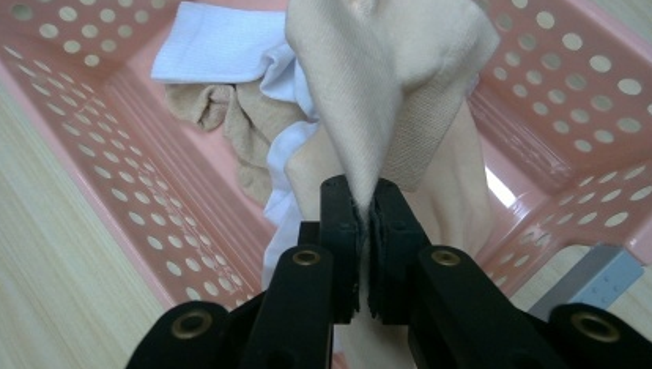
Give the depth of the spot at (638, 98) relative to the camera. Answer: 144 mm
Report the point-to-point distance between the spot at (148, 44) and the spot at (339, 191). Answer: 224 mm
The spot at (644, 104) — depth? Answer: 144 mm
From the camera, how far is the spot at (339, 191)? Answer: 99 mm
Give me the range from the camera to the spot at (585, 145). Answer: 184 mm
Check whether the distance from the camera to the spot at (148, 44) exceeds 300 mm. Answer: nope
